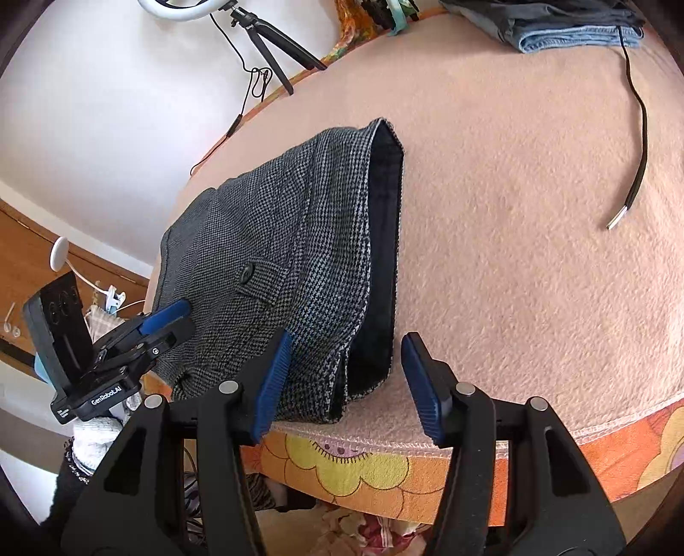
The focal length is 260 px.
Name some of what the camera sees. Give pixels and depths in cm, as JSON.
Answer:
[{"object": "pants", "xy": [277, 257], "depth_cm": 16.9}, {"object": "orange flowered sheet", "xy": [384, 470], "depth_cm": 11.0}]

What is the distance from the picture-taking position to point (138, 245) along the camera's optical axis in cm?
124.3

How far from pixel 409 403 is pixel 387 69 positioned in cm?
33.4

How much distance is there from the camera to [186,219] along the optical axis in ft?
1.138

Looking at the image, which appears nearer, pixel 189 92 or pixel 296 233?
pixel 296 233

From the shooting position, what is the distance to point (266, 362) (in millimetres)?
91

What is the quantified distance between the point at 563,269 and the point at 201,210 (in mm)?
374

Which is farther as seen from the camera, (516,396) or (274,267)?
(274,267)

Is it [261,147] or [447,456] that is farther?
[261,147]

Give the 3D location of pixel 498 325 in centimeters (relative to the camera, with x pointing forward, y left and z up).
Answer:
(10.5, -7.2, -2.5)

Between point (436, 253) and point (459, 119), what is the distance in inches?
4.39

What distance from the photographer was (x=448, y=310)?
12.3cm

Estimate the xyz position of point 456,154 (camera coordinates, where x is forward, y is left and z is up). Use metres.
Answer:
(0.151, -0.075, 0.078)

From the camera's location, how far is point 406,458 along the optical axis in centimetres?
10.7

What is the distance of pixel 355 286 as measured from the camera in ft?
0.398

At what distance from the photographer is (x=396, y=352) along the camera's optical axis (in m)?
0.130

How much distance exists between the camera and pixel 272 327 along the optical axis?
0.143 m

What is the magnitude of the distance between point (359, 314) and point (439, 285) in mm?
46
